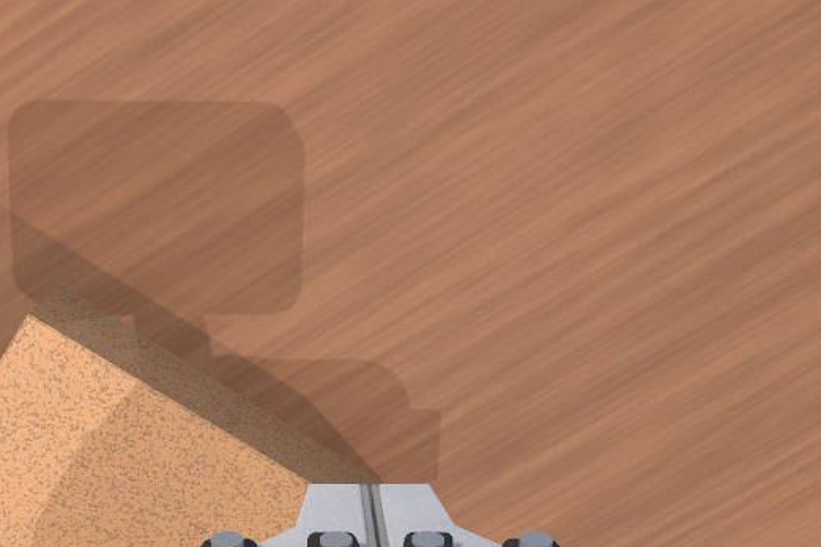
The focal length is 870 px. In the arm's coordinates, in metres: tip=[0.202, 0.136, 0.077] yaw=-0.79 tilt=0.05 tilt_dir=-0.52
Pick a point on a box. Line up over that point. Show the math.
Box: at (84, 489)
Going straight down, the gripper lands at: (319, 320)
Error right in the picture ≈ -0.069 m
Error up in the picture ≈ -0.039 m
Picture right, in the arm's axes = (cos(yaw), sin(yaw)) = (cos(-0.79), sin(-0.79)) = (0.704, -0.710)
Picture up, in the arm's axes = (-sin(yaw), cos(yaw)) = (0.710, 0.704)
Move = error right × picture right + error up × picture up = -0.069 × (0.704, -0.710) + (-0.039) × (0.710, 0.704) = (-0.076, 0.022) m
New position = tip + move = (0.202, 0.136) + (-0.076, 0.022) = (0.126, 0.158) m
Distance to move = √((-0.076)² + 0.022²) = 0.079 m
Lined up already (within 0.02 m)? 0.079 ≥ 0.02, so no
